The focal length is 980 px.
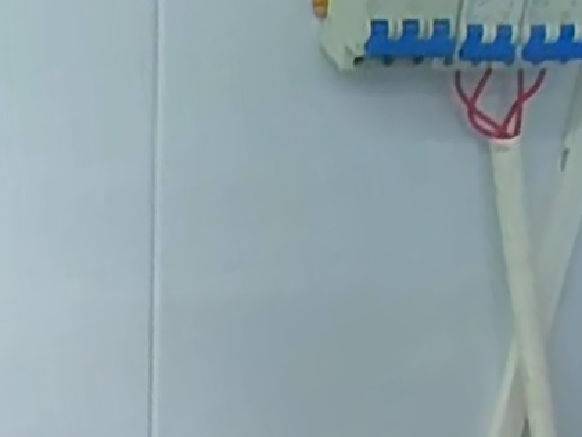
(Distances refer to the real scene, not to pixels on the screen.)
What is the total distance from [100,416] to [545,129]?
0.375 m

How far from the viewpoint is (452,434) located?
78.9 cm

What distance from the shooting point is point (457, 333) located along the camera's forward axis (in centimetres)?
75.6

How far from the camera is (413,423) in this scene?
2.615 feet

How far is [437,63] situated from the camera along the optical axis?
578 mm

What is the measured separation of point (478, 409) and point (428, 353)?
58 millimetres

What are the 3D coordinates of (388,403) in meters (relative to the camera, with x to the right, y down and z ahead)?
(0.081, 0.152, 0.802)

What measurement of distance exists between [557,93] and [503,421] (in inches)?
9.95

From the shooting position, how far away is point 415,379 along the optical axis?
788 mm

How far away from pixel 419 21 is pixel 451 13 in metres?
0.020

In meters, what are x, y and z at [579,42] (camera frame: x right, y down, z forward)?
(0.161, -0.098, 0.564)

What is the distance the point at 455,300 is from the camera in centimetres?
74.8

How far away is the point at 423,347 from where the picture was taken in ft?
2.543

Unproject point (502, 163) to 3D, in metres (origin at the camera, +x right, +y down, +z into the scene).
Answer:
(0.138, -0.036, 0.651)

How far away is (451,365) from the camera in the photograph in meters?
0.768

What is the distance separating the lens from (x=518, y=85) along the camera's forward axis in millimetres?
632
